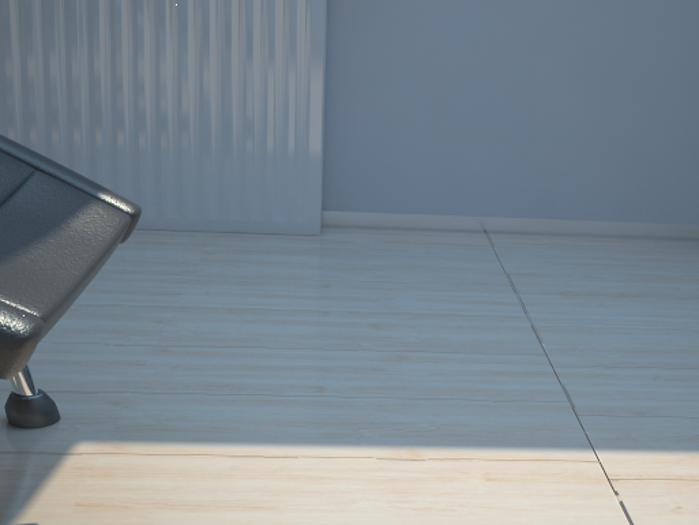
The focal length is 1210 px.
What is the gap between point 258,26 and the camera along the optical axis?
9.86 ft

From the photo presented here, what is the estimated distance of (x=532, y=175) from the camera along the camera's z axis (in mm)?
3215

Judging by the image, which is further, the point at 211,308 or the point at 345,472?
the point at 211,308

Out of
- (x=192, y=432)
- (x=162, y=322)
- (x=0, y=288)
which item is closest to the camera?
(x=0, y=288)

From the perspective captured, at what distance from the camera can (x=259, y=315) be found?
7.90 ft

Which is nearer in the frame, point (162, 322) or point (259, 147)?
point (162, 322)

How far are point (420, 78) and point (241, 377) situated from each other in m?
1.34

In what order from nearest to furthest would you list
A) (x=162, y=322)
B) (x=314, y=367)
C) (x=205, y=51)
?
(x=314, y=367) < (x=162, y=322) < (x=205, y=51)

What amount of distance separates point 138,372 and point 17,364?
0.96 m

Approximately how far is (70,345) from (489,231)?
54.7 inches

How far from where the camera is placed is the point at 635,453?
176 centimetres

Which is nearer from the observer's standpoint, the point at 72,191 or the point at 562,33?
the point at 72,191

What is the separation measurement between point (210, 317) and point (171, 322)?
8cm

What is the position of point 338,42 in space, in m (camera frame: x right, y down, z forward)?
(-0.03, -0.56, 3.14)

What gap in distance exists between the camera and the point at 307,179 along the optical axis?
3.09 meters

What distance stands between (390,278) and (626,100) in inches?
35.7

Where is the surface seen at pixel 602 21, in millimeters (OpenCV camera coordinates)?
(659, -629, 3118)

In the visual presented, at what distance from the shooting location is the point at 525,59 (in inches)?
124

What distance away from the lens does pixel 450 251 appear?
118 inches

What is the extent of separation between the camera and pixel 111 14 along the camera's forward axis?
300 cm

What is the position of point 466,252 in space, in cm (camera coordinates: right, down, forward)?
(29, -2, 300)

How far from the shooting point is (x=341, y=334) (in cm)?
230

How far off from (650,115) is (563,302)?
33.0 inches
